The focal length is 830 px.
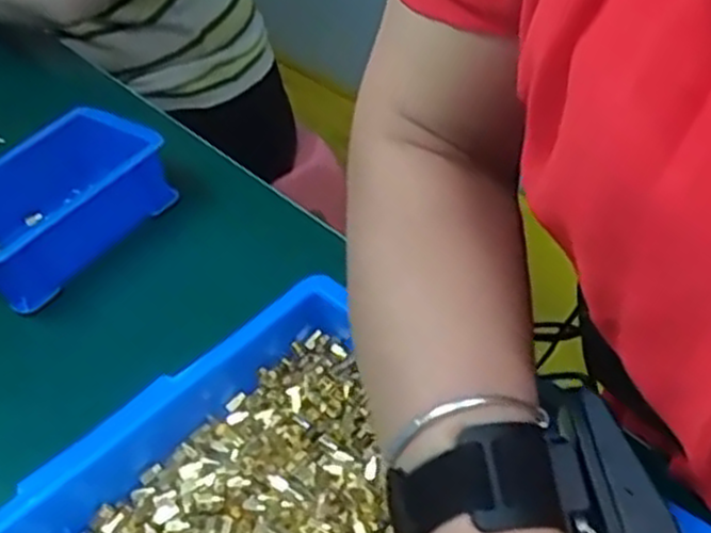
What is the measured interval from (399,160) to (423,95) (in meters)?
0.026

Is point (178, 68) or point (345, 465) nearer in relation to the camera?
point (345, 465)

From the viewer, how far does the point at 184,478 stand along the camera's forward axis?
1.394ft

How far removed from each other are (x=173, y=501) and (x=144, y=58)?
2.294 feet

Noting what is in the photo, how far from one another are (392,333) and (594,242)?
0.372 feet

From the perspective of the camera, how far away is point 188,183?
0.655 meters

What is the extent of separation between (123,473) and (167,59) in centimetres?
68.3

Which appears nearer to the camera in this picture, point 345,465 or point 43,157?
point 345,465

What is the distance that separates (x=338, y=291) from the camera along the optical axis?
0.471m

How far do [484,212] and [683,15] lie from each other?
0.140 meters

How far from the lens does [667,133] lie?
0.169m

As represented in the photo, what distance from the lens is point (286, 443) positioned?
429 mm

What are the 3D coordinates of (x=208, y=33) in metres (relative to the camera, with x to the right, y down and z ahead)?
(-0.177, -0.281, 1.025)

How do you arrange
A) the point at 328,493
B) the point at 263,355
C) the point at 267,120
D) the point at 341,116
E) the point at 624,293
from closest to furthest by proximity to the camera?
1. the point at 624,293
2. the point at 328,493
3. the point at 263,355
4. the point at 267,120
5. the point at 341,116

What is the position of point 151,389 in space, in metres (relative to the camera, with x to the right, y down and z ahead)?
(-0.103, 0.062, 0.429)

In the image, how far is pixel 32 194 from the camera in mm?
612

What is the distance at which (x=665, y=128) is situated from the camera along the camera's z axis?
0.169 meters

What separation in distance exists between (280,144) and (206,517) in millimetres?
805

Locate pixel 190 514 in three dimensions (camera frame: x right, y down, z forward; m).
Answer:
(-0.080, 0.121, 0.410)

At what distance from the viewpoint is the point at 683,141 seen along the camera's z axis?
16.6 cm

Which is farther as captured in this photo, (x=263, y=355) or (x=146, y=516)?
(x=263, y=355)

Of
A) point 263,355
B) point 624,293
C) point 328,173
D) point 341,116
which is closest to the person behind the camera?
point 624,293

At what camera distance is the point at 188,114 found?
1.028 m
